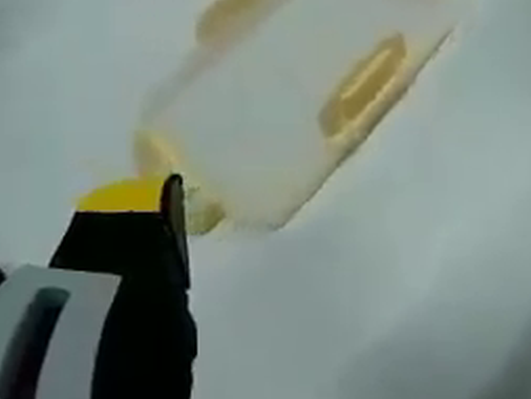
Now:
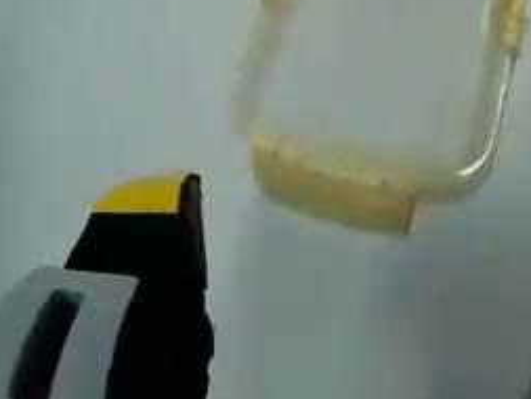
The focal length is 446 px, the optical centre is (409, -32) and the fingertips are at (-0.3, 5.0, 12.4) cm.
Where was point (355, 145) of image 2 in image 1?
[211, 175]
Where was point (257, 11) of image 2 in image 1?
[193, 44]
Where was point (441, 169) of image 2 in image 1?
[261, 218]
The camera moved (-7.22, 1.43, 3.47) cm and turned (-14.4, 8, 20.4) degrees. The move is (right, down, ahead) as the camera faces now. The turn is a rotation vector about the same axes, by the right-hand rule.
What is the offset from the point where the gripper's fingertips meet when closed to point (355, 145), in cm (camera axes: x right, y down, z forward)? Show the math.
In image 1: (211, 175)
Lens distortion: too large to triangulate
Estimated depth: about 16.5 cm
Right of the camera: about -2.1 cm
Down from the camera: about 7.0 cm
Offset = (right, down, depth) - fingertips = (-2.1, 7.0, 16.5) - (-0.3, 5.0, 12.4) = (-1.8, 2.0, 4.1) cm
If I closed now, would that point be between the fingertips? no
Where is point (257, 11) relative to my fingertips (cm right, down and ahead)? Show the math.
In image 1: (193, 44)
Lens distortion: too large to triangulate
Estimated depth: about 20.8 cm
Right of the camera: about -7.4 cm
Down from the camera: about 2.1 cm
Offset = (right, down, depth) - fingertips = (-7.4, 2.1, 20.8) - (-0.3, 5.0, 12.4) = (-7.1, -2.9, 8.4) cm
If I closed now, would that point be between the fingertips? no
